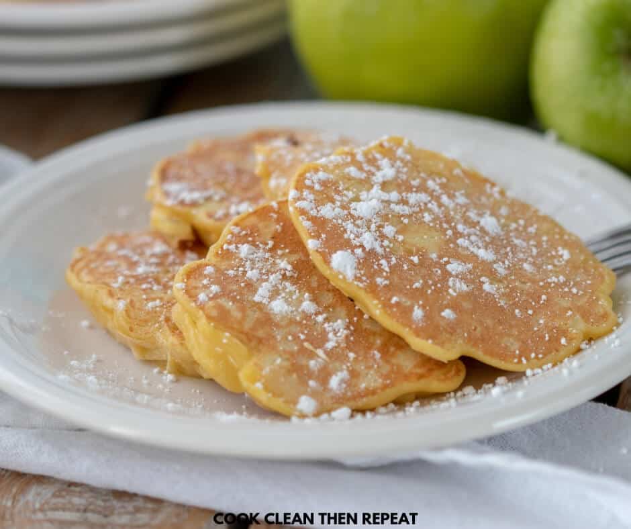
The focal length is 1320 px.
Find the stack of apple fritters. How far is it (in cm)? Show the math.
Location: (340, 274)
Opposite edges: (74, 258), (610, 286)
Apparent size = sqrt((610 - 74)^2 + (286 - 258)^2) = 537 px
Actual size ≈ 16.1 cm
Distance = focal length * actual size / apparent size = 1320 * 16.1 / 537 = 39.6 cm
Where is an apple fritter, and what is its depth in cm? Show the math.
Location: (450, 258)
Opposite edges: (295, 180), (609, 330)
Apparent size = sqrt((609 - 295)^2 + (330 - 180)^2) = 348 px
Actual size ≈ 10.5 cm
Distance = focal length * actual size / apparent size = 1320 * 10.5 / 348 = 39.8 cm
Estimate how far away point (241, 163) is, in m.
0.490
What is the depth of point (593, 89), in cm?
52.1
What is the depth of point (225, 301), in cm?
38.1
